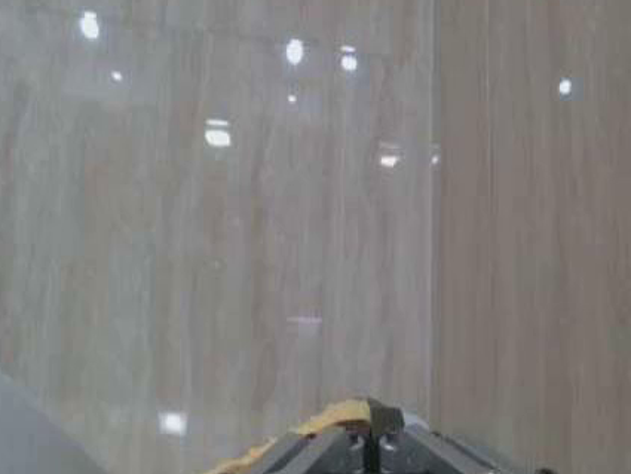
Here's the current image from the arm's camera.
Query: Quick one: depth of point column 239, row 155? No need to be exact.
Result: Approximately 81 centimetres
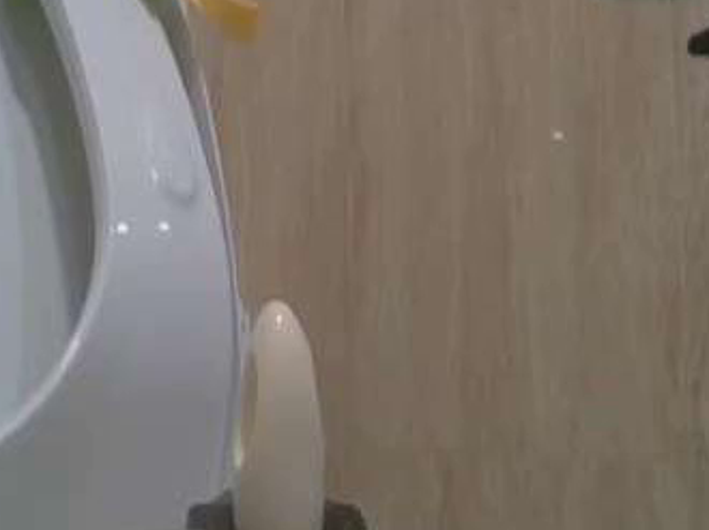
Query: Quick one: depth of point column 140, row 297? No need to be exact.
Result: Approximately 33 centimetres
